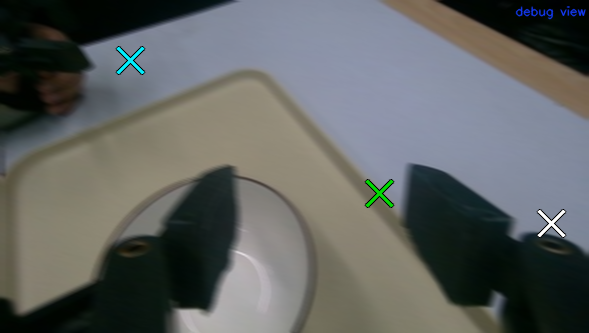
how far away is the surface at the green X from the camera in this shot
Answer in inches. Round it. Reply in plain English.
9 inches.

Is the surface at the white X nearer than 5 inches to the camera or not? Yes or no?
No.

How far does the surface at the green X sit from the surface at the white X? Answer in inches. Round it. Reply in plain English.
~5 inches

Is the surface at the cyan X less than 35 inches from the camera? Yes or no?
Yes.

